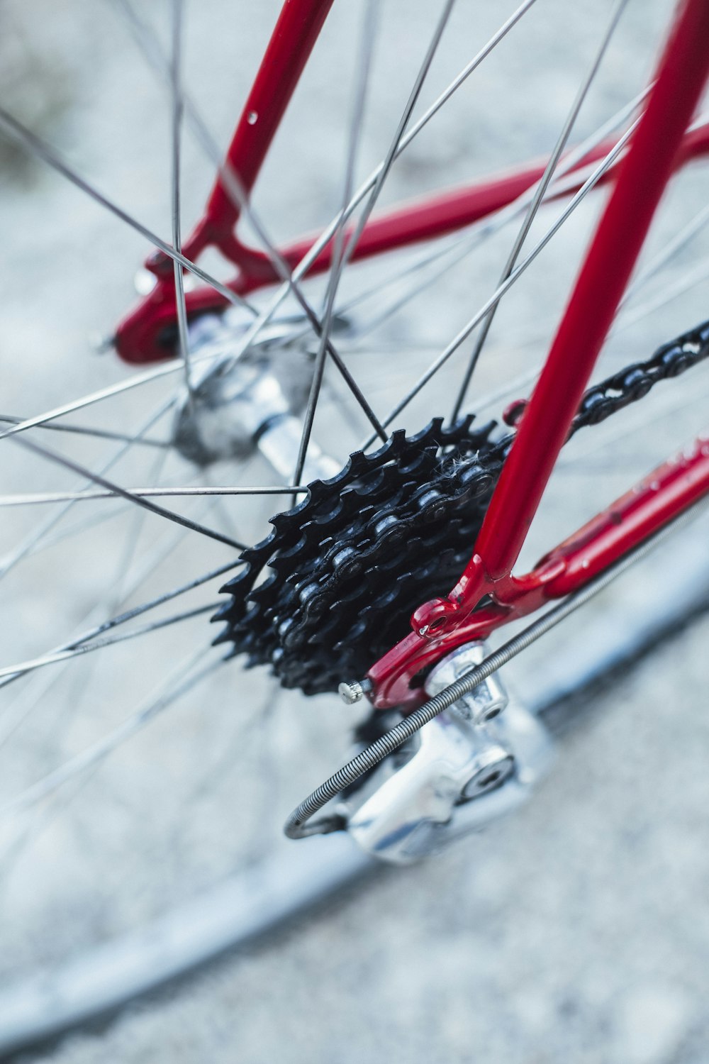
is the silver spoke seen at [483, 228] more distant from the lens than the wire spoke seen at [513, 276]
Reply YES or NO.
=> YES
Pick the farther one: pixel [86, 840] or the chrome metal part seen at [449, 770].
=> Pixel [86, 840]
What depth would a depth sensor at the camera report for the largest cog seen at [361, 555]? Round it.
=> 0.42 meters
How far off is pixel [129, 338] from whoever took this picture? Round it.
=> 0.50 meters
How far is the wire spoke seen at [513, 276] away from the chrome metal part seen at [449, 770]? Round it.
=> 0.15 meters
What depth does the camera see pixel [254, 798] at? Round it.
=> 0.67 meters
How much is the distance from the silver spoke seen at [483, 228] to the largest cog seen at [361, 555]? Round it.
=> 0.15 meters
